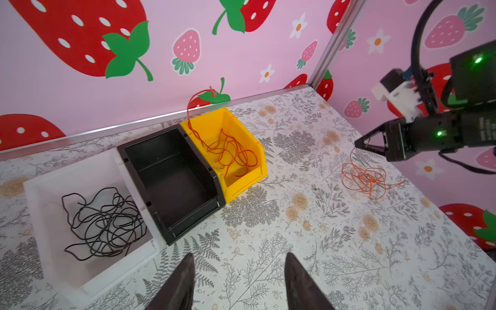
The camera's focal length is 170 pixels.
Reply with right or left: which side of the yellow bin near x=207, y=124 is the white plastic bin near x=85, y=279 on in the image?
left
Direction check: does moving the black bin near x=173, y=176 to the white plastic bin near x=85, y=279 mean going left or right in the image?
left
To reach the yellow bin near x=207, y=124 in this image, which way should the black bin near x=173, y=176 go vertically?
up
